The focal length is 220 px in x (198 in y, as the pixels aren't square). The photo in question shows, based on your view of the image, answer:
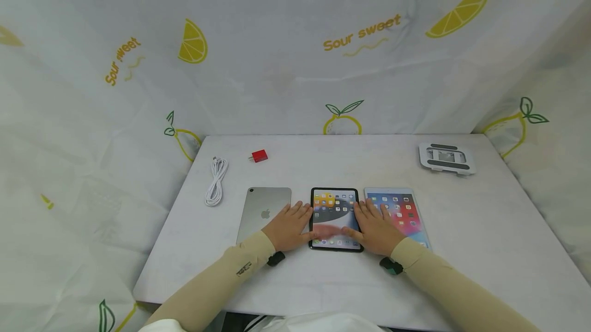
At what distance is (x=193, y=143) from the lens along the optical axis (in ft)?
2.67

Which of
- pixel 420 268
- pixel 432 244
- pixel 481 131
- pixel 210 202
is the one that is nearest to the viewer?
pixel 420 268

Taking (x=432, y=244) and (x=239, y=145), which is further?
(x=239, y=145)

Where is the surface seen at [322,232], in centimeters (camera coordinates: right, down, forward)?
(8.4, 19.0, 55.5)

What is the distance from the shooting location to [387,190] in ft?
2.02

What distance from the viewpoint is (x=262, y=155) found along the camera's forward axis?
731mm

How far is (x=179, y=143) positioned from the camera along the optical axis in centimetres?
72.7

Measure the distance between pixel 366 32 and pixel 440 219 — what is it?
1.747ft

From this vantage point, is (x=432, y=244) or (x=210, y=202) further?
(x=210, y=202)

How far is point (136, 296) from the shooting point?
0.51 m

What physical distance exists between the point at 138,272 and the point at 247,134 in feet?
1.80

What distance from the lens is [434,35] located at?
1.664 ft

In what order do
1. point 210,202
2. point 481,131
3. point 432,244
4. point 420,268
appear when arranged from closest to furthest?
point 420,268
point 432,244
point 210,202
point 481,131

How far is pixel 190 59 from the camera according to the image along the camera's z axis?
0.56m

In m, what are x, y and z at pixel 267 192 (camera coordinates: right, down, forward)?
(-0.066, 0.088, 0.649)

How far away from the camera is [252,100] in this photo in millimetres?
677

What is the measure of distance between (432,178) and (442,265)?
1.022ft

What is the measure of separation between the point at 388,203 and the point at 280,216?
0.30 metres

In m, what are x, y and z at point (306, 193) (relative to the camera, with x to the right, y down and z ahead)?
(0.050, 0.089, 0.637)

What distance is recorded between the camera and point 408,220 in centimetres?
55.7

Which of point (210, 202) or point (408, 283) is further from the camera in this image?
point (210, 202)

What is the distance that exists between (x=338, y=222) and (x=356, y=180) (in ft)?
0.51

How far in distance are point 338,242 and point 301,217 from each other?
0.12 m
